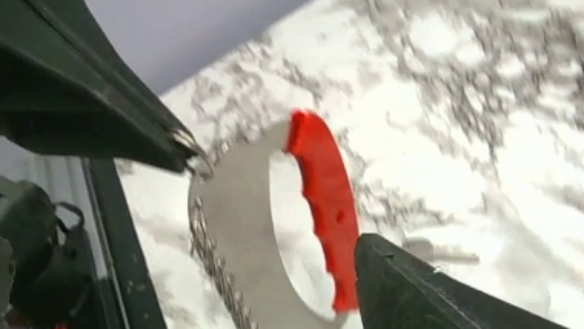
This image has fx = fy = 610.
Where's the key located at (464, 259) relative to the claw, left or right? right
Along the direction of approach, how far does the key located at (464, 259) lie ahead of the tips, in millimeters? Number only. 134
